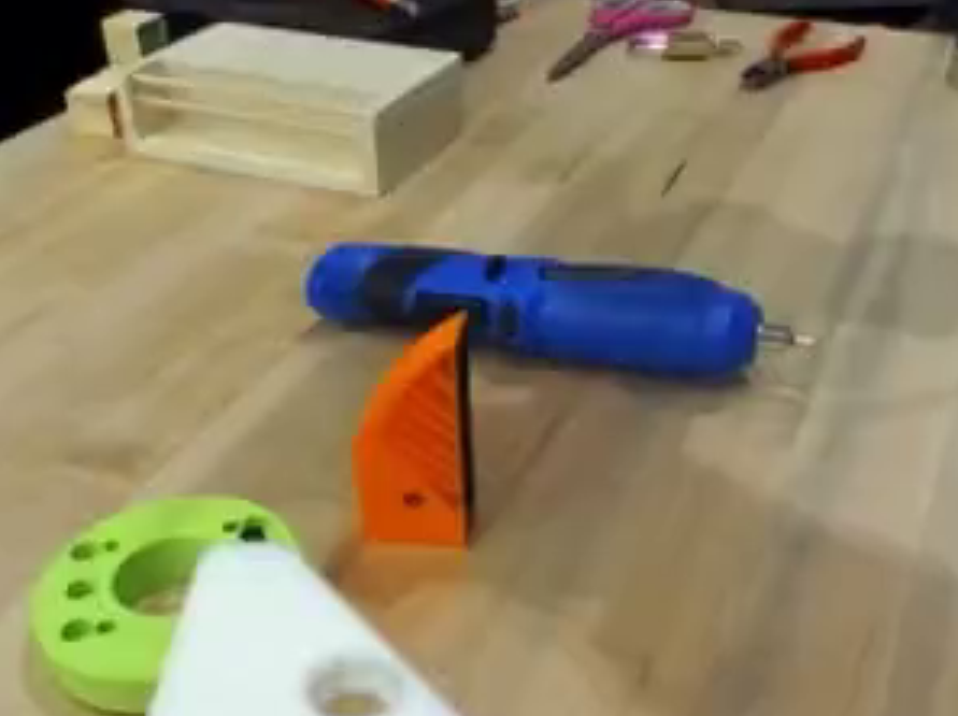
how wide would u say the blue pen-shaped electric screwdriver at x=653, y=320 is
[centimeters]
4.1cm
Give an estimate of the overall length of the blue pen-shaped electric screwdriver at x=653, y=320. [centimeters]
22.7cm
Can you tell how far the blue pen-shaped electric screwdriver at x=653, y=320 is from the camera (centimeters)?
48.9cm
